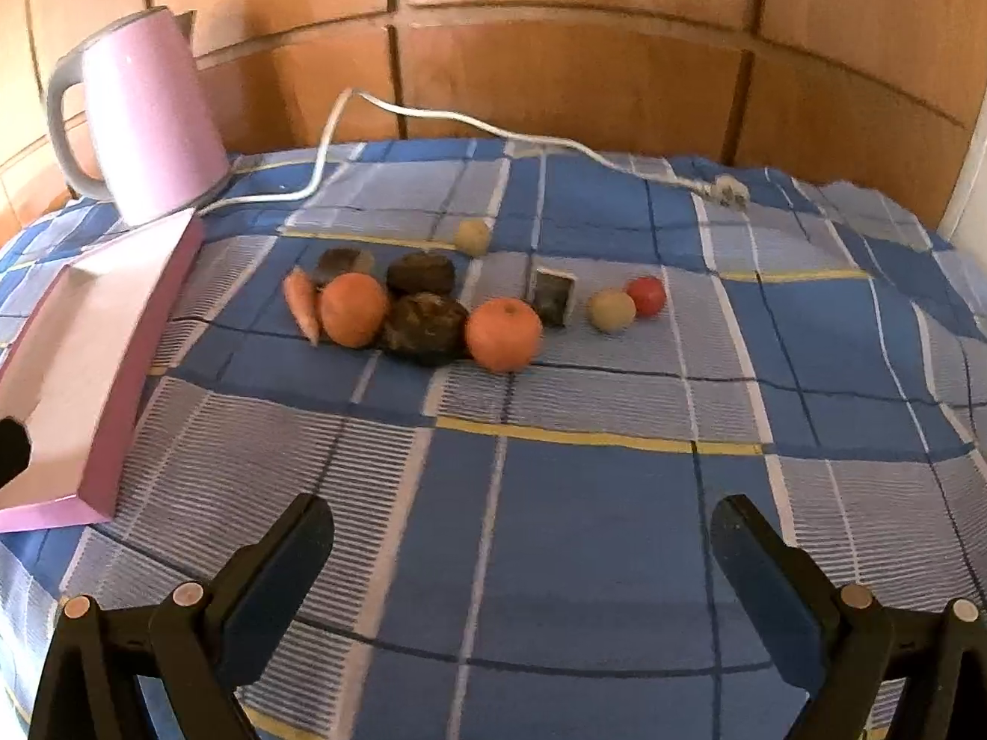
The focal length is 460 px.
Is the strip of image to the left of the small carrot at pixel x=296, y=288 wider than the strip to its right?
No.
If you packed items into a bag while scanning the picture left to right, would the small carrot at pixel x=296, y=288 go in after the red round fruit at pixel x=649, y=295?
No.
